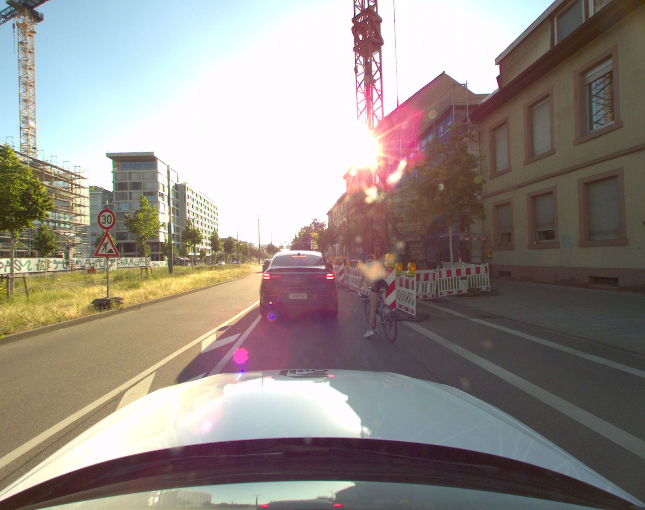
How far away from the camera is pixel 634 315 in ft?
23.4

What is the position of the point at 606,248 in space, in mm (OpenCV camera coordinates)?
(9048, -210, 10436)

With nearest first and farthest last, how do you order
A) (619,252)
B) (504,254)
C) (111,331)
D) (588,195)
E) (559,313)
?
(111,331) < (559,313) < (619,252) < (588,195) < (504,254)

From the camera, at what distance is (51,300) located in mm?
9788

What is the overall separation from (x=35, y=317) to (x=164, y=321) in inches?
112

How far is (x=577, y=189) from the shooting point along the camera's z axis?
11.4 metres

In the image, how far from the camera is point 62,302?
959cm

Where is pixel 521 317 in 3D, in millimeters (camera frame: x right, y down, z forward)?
(4723, 1479, 7656)

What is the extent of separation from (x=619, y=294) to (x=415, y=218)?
6549mm

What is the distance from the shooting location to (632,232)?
383 inches

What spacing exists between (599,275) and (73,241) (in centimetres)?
7846

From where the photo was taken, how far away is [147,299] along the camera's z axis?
32.8 ft

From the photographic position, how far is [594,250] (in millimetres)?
10805

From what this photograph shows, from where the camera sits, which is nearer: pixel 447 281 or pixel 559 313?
pixel 559 313

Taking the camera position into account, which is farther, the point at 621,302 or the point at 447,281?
the point at 447,281

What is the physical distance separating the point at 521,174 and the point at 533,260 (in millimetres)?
3715

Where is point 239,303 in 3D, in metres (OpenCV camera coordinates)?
(-2.85, 1.61, 10.00)

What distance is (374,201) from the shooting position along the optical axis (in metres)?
15.0

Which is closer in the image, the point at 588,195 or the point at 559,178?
the point at 588,195

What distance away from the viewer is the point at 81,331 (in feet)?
19.4

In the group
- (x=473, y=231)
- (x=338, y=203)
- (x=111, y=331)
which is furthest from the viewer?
(x=338, y=203)

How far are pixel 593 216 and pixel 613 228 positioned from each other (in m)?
0.78

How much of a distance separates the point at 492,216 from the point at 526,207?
212 cm
